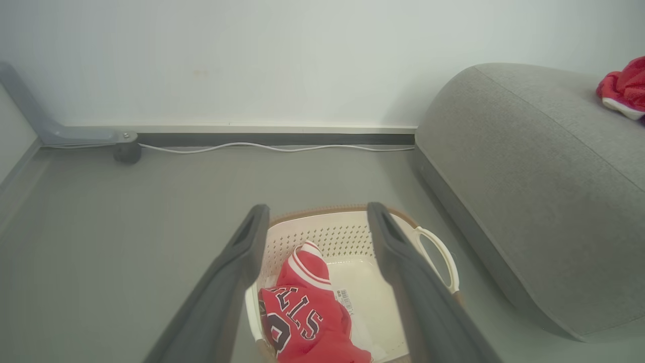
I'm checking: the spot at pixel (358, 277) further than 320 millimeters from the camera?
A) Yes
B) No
A
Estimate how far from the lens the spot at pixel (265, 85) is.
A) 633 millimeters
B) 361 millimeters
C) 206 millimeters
A
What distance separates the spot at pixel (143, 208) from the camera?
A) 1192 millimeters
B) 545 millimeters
B
